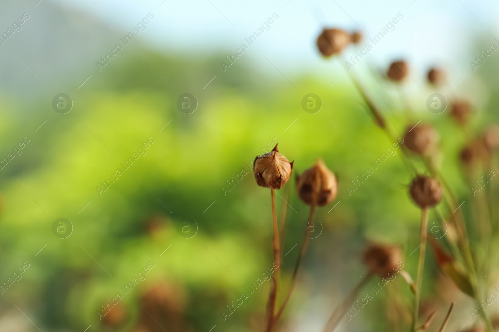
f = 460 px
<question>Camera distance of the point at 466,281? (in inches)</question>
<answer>About 3.3 inches.</answer>
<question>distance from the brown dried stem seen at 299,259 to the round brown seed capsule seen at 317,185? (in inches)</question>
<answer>About 0.5 inches.</answer>
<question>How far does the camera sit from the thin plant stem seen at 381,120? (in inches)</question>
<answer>About 3.6 inches.</answer>
